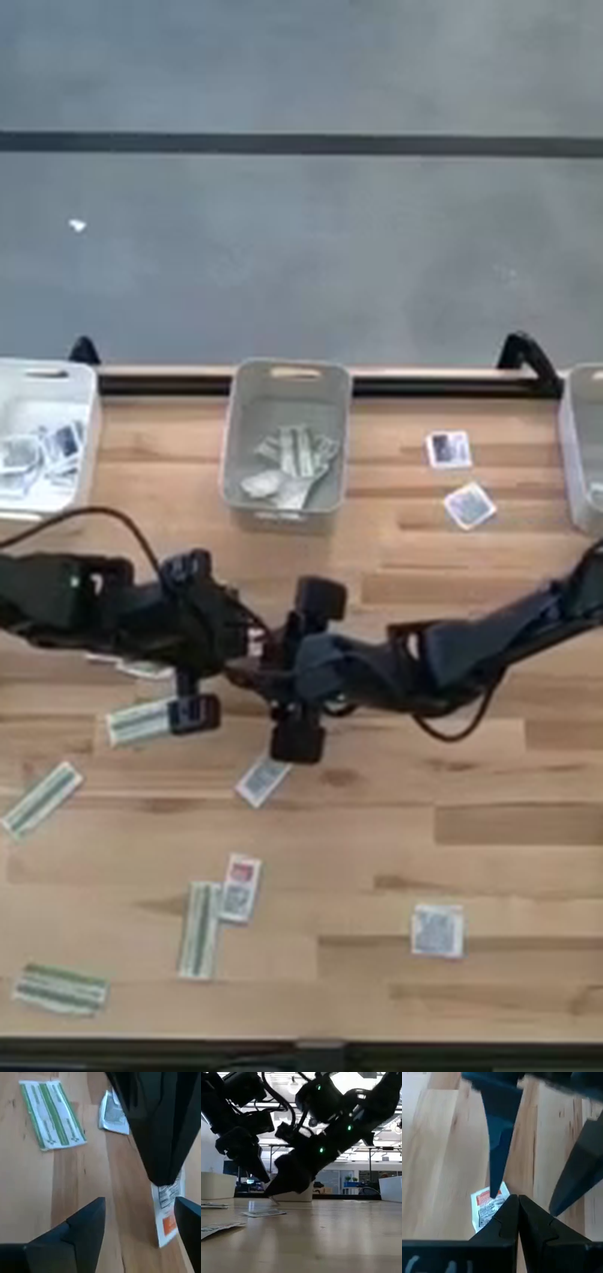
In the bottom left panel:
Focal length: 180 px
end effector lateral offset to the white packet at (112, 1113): left: 2.4 cm
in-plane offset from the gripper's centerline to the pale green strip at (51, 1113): left: 8.1 cm, then up: 4.8 cm
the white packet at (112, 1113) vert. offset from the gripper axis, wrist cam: up: 4.7 cm
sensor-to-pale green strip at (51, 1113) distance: 16.7 cm
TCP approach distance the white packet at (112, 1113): 10.2 cm
